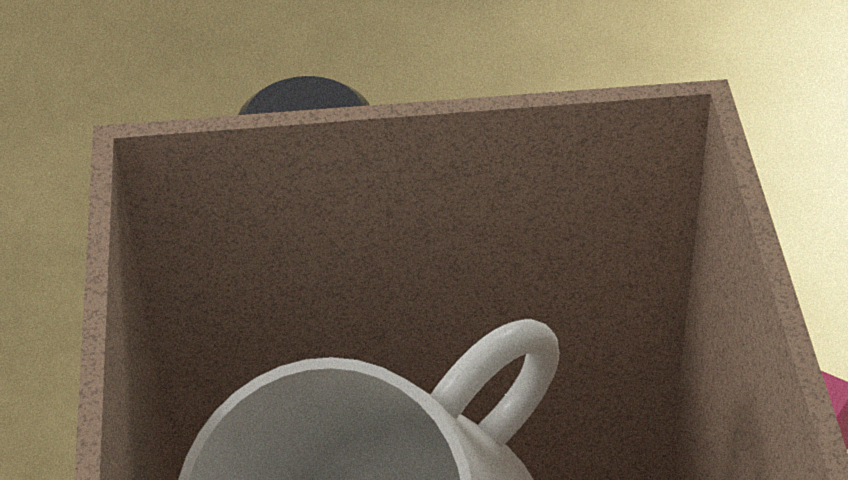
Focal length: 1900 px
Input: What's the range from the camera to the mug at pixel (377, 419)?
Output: 23.9 inches from the camera.
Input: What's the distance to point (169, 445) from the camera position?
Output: Close to 27.2 inches.
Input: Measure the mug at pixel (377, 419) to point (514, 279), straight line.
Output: Somewhere around 3.0 inches.
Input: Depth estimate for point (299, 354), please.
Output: It's roughly 26.1 inches from the lens.
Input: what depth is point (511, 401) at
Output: Looks like 23.0 inches.
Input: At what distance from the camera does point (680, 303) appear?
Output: Roughly 26.1 inches.
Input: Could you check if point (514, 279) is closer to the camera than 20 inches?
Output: Nope.
